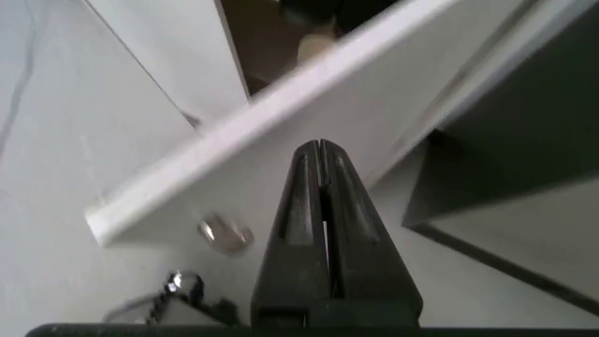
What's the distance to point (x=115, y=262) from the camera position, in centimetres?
89.3
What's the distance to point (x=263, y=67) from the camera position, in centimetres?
62.1
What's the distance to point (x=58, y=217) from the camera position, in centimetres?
93.2
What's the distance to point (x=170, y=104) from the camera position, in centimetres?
102.1
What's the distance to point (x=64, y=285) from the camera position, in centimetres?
88.7
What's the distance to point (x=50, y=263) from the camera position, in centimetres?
90.4
